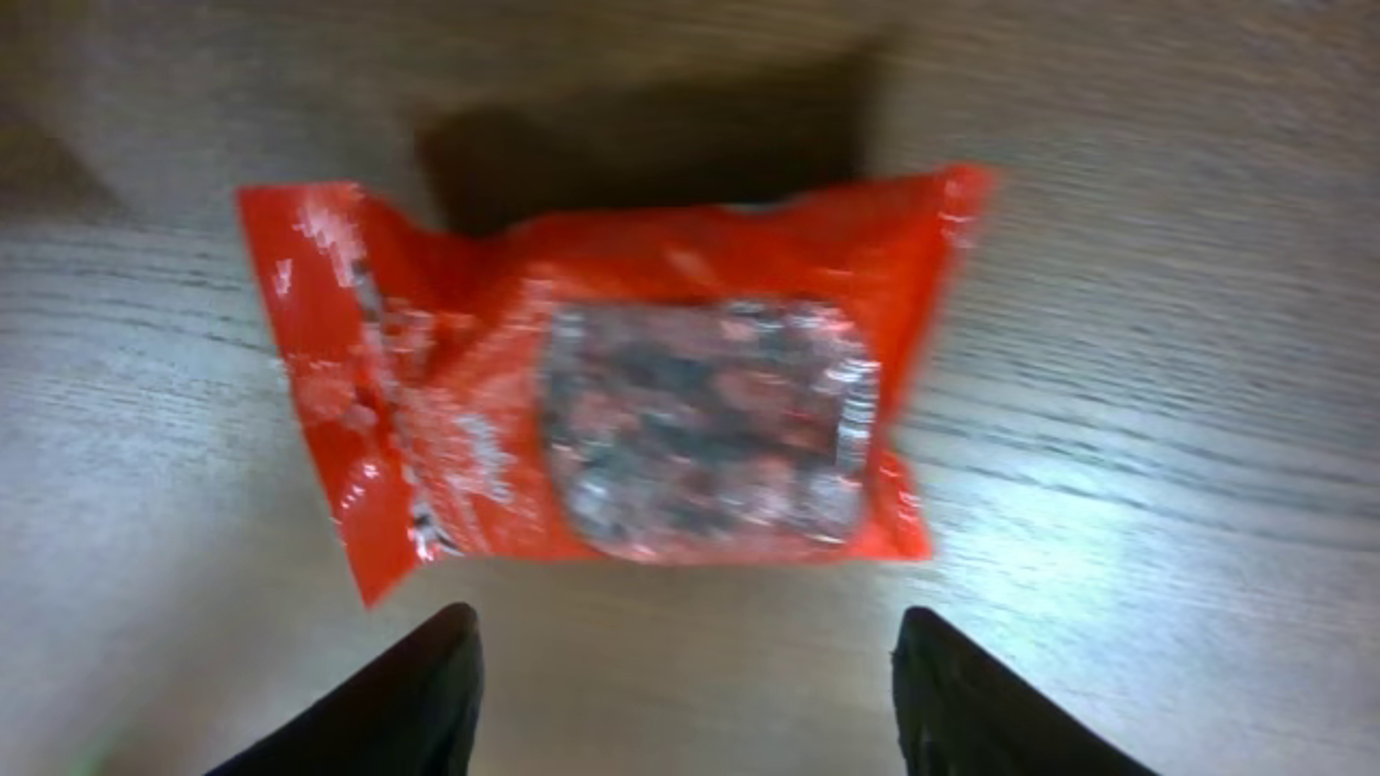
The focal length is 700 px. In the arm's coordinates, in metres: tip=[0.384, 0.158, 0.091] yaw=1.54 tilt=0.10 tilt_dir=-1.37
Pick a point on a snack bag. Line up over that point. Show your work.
Snack bag: at (600, 384)
Where the gripper would land: (709, 454)
Offset right in the image ≈ -0.021 m
Offset up in the image ≈ 0.013 m
Image right, in the arm's axes = (cos(yaw), sin(yaw)) = (cos(1.54), sin(1.54)) = (0.031, 1.000)
Image up, in the arm's axes = (-sin(yaw), cos(yaw)) = (-1.000, 0.031)
Move = offset right * image right + offset up * image up = -0.021 * (0.031, 1.000) + 0.013 * (-1.000, 0.031) = (-0.014, -0.021) m
Goal = tip + move = (0.384, 0.158) + (-0.014, -0.021) = (0.370, 0.137) m
Length of the move = sqrt((-0.014)^2 + (-0.021)^2) = 0.025 m
Already lined up (within 0.02 m)? 0.025 >= 0.02, so no
